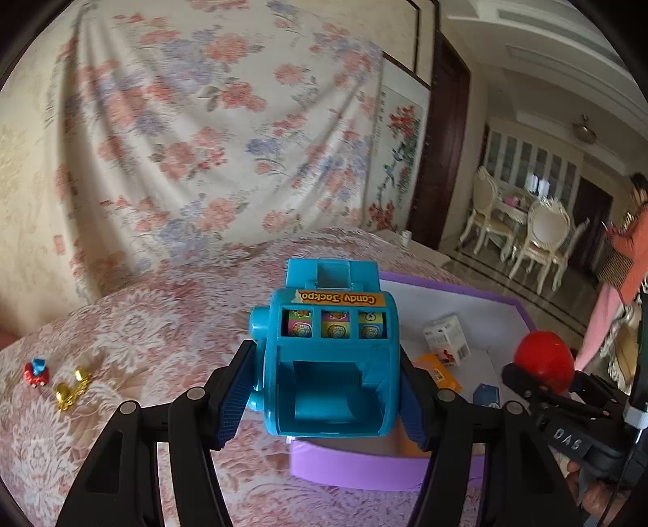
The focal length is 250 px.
Operator: Distance from the blue toy located at <328, 357> to point <226, 192>?
Robot: 73.0 cm.
Operator: What's the as-the-crow-flies distance from point <406, 334> to point <274, 406>?
Robot: 32.3 cm.
Operator: Now find how far point <449, 179> is from point <429, 413>.
Robot: 273.9 cm.
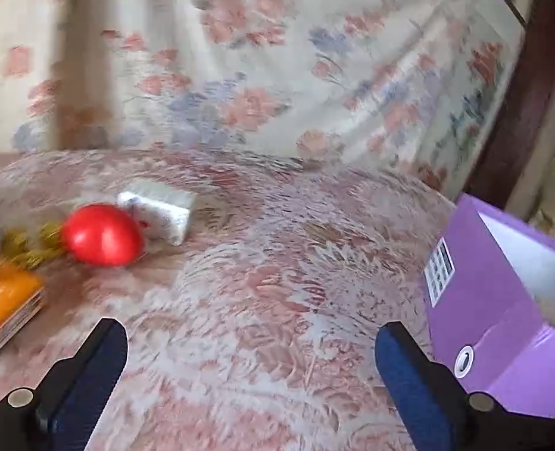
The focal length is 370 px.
Operator: Distance from the tablecloth located at <256, 266> to the container located at <530, 338>?
Robot: 24.6 cm.
Operator: What's the as-the-crow-flies distance from point <182, 320> to point <530, 63>?
Robot: 263.9 cm.
Operator: Now find how far point <172, 46> is from point <187, 378>.
Robot: 61.6 cm.
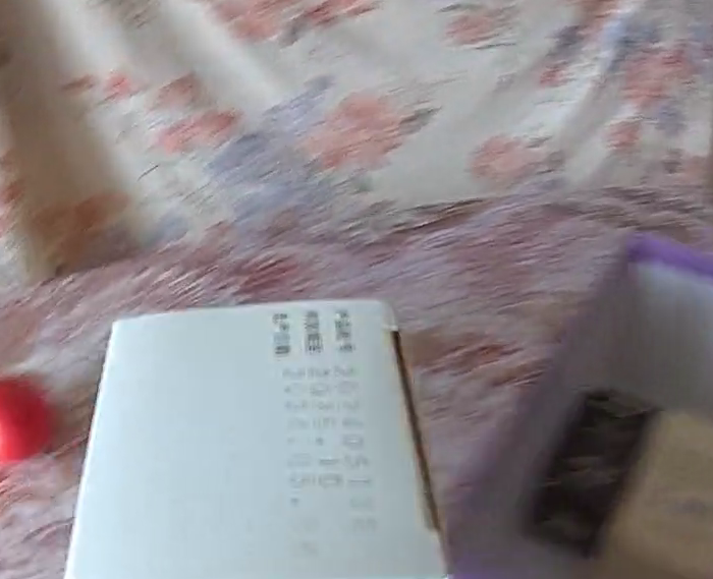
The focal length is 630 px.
Operator: Distance from the black packet located at <589, 471> to the beige box located at <680, 512>?
Robot: 5.0 cm.
Operator: What's the as-the-crow-flies distance from the white carton located at <258, 497> to point <704, 408>?
Robot: 34.4 cm.
Operator: Now find how far point <428, 42> is from point <634, 21>.
Robot: 37.3 cm.
